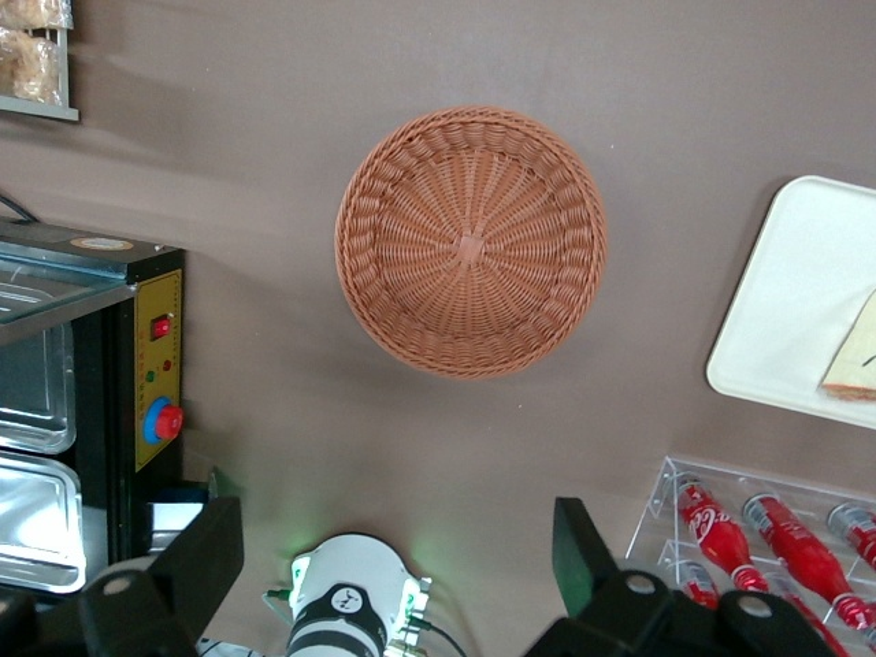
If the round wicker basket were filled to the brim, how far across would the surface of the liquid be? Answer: 28 centimetres
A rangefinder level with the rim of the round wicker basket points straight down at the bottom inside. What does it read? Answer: 5 centimetres
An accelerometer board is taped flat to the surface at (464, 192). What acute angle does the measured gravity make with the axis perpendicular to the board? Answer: 1 degree
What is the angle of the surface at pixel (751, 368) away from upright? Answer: 89 degrees
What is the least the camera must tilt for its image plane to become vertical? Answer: 73 degrees
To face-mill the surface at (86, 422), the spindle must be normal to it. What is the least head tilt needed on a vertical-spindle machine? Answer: 8 degrees
